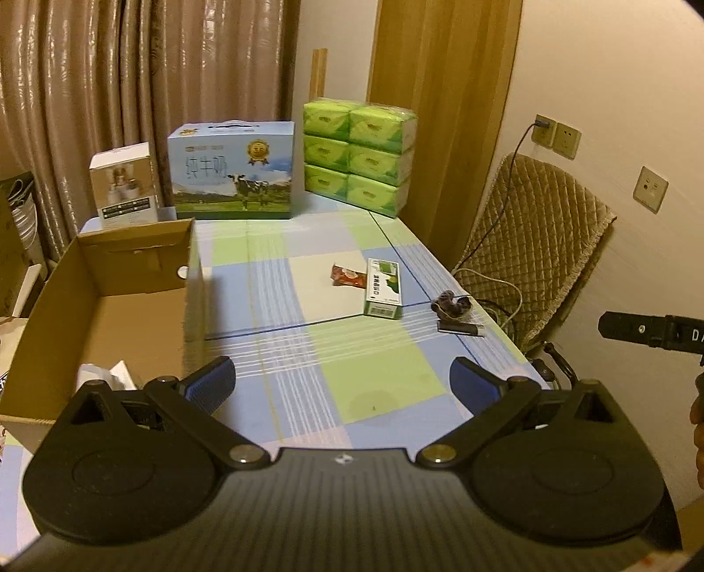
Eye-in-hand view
The white-and-green carton located at (382, 302) has a width of 57 mm.
